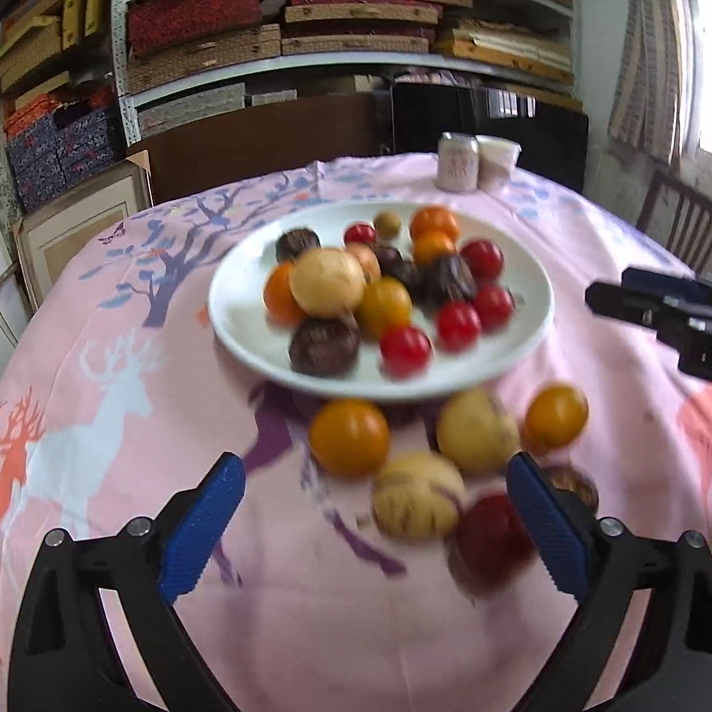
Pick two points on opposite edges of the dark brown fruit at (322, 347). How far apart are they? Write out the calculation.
True span ≈ 3.9 cm
Edges: (289, 346), (358, 349)
Span in the image = √((358 − 289)² + (349 − 346)²) = 69 px
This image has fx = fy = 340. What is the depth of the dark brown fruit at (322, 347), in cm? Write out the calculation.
Depth = focal length × true span / span in the image = 340 × 3.9 / 69 = 19.2 cm
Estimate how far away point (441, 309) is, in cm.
22.3
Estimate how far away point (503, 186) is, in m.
0.469
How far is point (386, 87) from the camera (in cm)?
102.3
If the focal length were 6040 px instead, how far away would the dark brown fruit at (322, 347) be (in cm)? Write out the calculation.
Depth = focal length × true span / span in the image = 6040 × 3.9 / 69 = 341.4 cm
